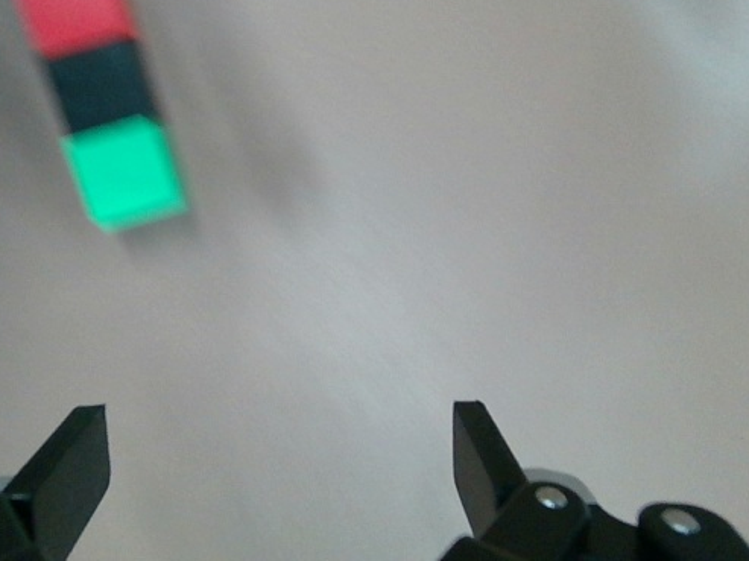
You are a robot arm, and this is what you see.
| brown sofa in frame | 0. |
| required lateral move for the black cube @ (104, 84) | left |
| required vertical end effector shift to the green cube @ (126, 174), wrist frame (meters; positive means up) | 0.061 |
